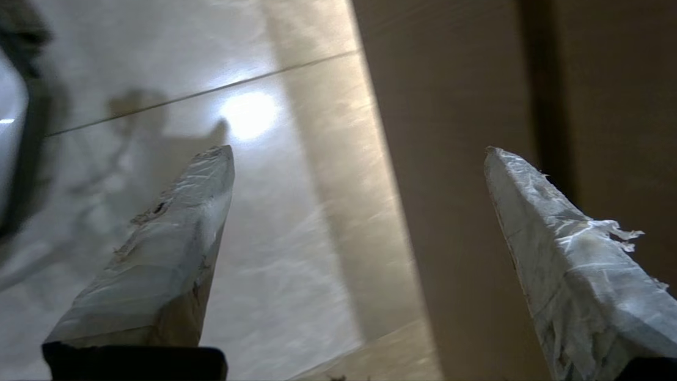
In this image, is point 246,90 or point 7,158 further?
point 246,90

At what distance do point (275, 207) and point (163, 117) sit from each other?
0.24 m

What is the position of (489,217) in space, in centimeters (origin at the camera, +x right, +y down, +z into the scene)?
(14.2, 2.6, 38.4)

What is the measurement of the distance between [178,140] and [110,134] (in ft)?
0.34

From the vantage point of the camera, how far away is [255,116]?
26.88 inches

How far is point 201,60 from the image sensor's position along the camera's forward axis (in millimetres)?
641

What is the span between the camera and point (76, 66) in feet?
1.94

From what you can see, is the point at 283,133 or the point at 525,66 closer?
the point at 525,66

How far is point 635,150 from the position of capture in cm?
22.3

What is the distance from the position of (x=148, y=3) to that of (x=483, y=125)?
549 mm

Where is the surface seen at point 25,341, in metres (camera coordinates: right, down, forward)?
(-0.523, 0.252, 0.647)

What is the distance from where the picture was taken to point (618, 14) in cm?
20.6

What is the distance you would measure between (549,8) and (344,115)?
502 mm

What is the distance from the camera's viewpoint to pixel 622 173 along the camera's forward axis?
0.24 meters

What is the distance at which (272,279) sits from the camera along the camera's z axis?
29.33 inches

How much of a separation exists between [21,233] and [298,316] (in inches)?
19.21

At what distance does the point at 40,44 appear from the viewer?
0.57 metres

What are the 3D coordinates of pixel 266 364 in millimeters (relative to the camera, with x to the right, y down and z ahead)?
(-142, 338, 772)

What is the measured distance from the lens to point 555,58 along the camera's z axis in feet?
0.82

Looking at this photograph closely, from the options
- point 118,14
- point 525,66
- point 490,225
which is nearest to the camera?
point 525,66

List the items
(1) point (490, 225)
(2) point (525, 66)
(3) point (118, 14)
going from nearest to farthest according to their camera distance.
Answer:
(2) point (525, 66) → (1) point (490, 225) → (3) point (118, 14)

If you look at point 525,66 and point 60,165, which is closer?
point 525,66

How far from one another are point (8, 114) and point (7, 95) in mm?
17
